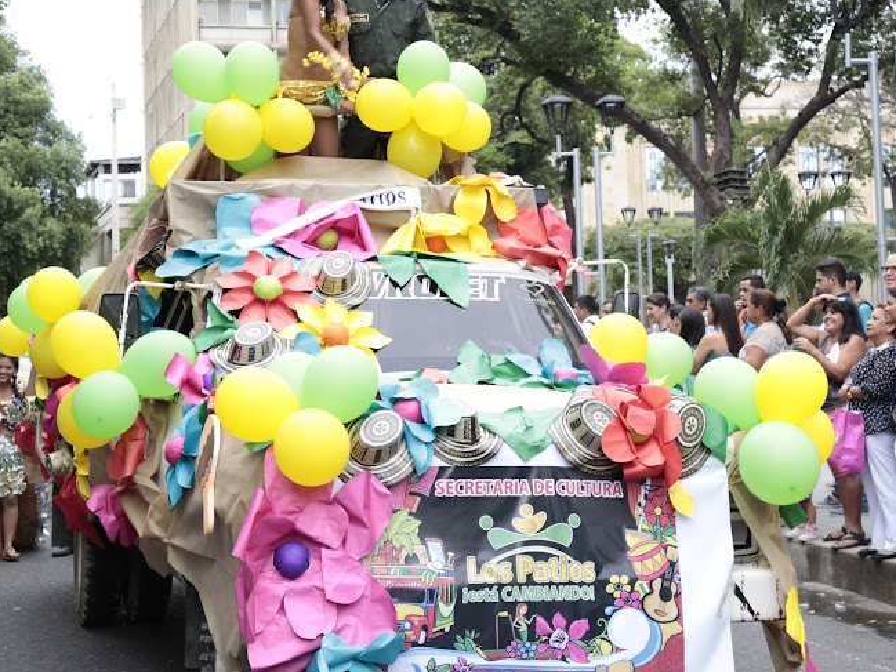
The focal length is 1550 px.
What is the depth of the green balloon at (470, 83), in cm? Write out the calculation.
Edges: (450, 63), (485, 99)
Physical span ≈ 31.4 cm
Span in pixels = sqrt((485 - 450)^2 + (99 - 63)^2) = 50 px
Distance = focal length * physical span / span in pixels = 1550 * 31.4 / 50 = 973.4 cm
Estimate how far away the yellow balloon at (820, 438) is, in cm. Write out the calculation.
Edges: (802, 421), (826, 461)
Physical span ≈ 19.7 cm
Span in pixels = sqrt((826 - 802)^2 + (461 - 421)^2) = 47 px
Distance = focal length * physical span / span in pixels = 1550 * 19.7 / 47 = 649.7 cm
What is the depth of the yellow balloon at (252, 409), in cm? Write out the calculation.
Edges: (223, 378), (279, 427)
Physical span ≈ 27.5 cm
Span in pixels = sqrt((279 - 223)^2 + (427 - 378)^2) = 74 px
Distance = focal length * physical span / span in pixels = 1550 * 27.5 / 74 = 576.0 cm
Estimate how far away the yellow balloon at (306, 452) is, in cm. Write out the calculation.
Edges: (271, 447), (351, 447)
Physical span ≈ 27.8 cm
Span in pixels = 351 - 271 = 80 px
Distance = focal length * physical span / span in pixels = 1550 * 27.8 / 80 = 538.6 cm
